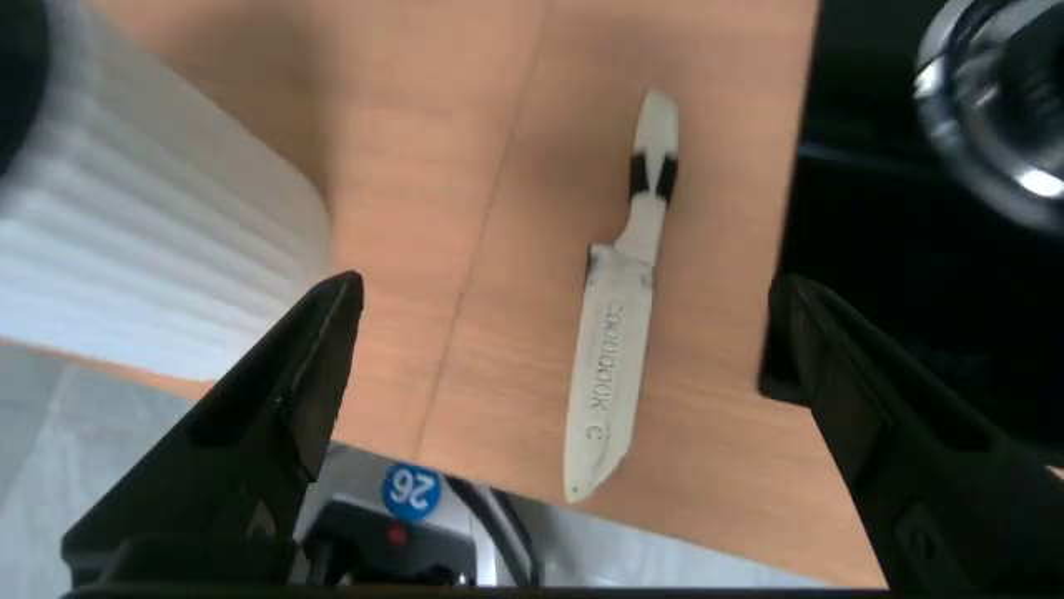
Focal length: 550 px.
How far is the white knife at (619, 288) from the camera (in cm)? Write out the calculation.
Actual size ≈ 28.4 cm
Edges: (583, 499), (654, 90)
Apparent size = sqrt((654 - 583)^2 + (499 - 90)^2) = 415 px
Depth = focal length * actual size / apparent size = 550 * 28.4 / 415 = 37.6 cm
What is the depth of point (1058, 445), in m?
0.32
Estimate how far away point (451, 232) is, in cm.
39.1
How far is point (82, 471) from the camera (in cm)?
124.2
